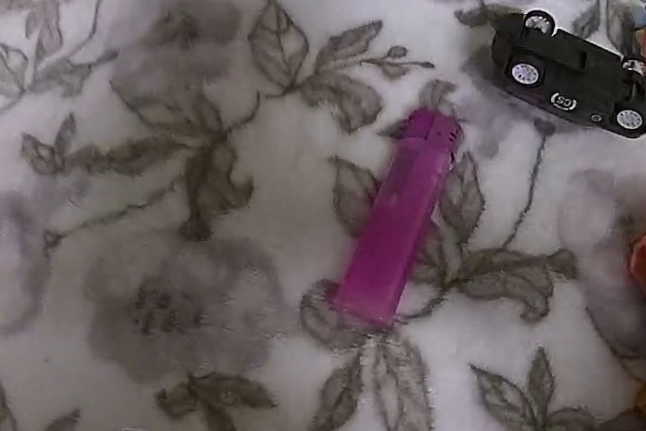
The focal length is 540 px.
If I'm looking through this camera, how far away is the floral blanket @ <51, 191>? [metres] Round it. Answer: About 0.19 m from the camera.
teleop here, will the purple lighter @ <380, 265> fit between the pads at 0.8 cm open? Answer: no
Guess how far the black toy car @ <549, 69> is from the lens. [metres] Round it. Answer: Its depth is about 0.18 m.
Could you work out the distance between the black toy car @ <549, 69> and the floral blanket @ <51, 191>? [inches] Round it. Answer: Close to 8 in.
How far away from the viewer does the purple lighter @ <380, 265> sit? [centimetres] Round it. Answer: 17 cm.
